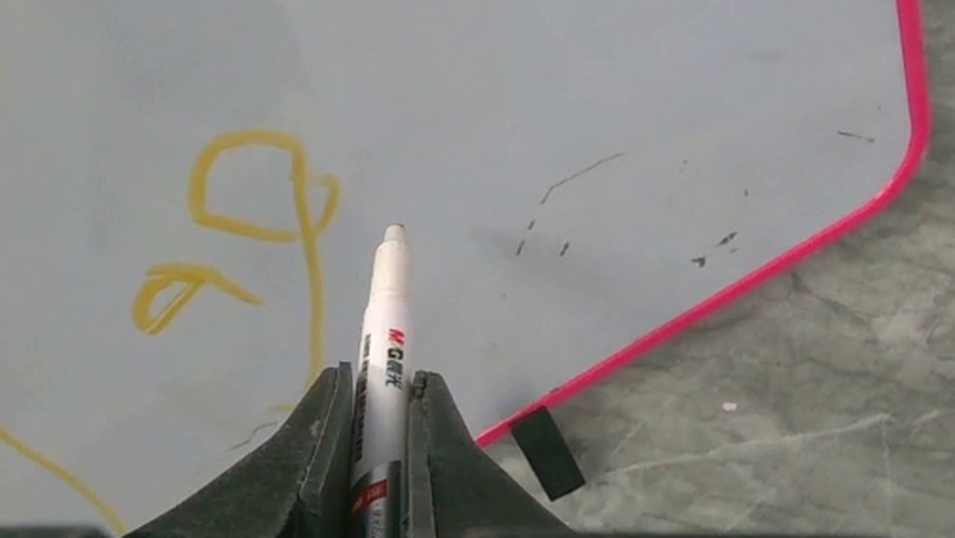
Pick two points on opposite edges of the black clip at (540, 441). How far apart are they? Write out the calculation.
Actual size ≈ 2.8 cm
Opposite edges: (525, 413), (569, 493)
Size in pixels = √((569 - 525)² + (493 - 413)²) = 91 px
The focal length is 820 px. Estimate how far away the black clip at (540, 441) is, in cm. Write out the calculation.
Depth = focal length × actual size / size in pixels = 820 × 2.8 / 91 = 25.2 cm
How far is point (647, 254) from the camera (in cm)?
24.2
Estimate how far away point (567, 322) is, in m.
0.249
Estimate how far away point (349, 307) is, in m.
0.221
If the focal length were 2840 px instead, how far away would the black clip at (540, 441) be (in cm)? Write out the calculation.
Depth = focal length × actual size / size in pixels = 2840 × 2.8 / 91 = 87.4 cm
